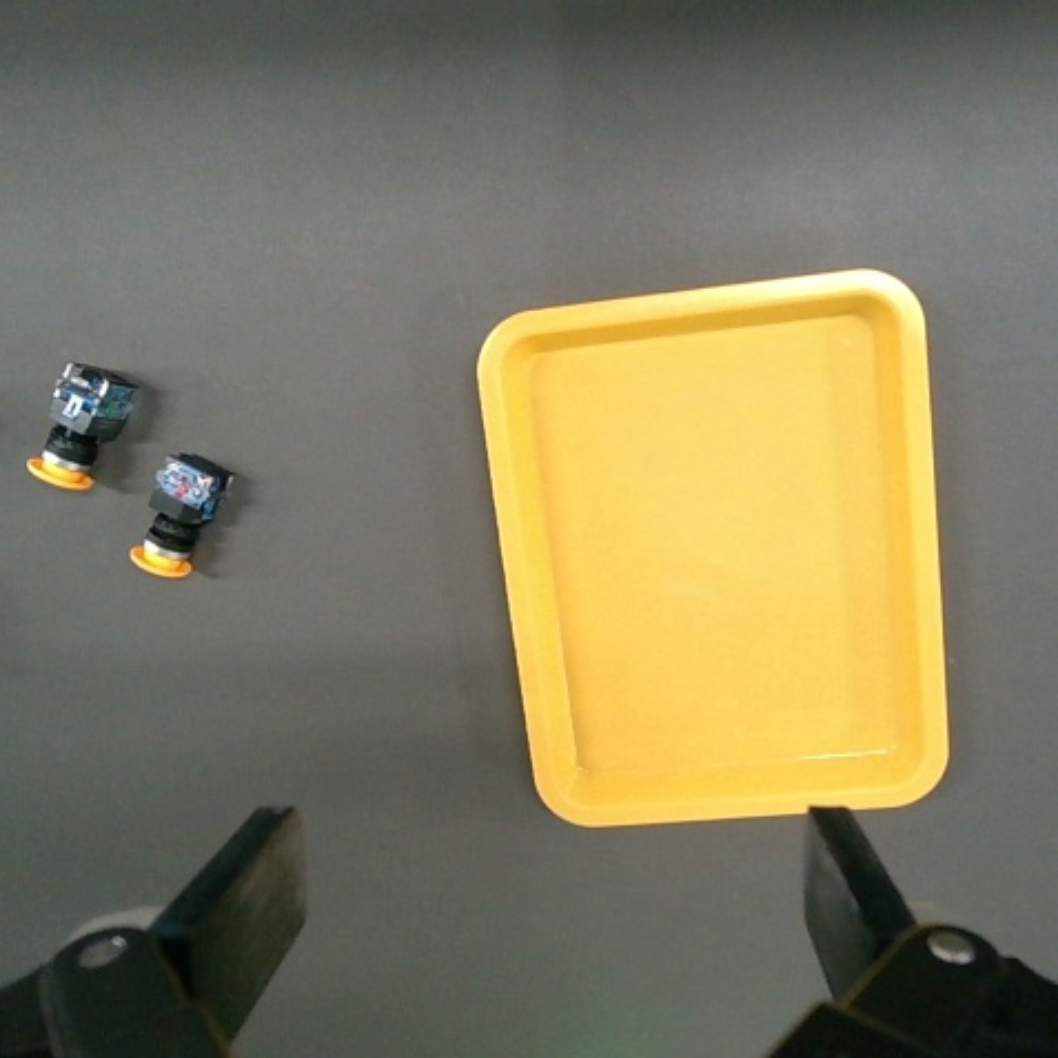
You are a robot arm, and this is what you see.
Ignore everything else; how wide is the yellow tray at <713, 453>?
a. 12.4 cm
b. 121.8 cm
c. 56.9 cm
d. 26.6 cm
d
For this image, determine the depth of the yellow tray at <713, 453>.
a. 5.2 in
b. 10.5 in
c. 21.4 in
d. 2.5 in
c
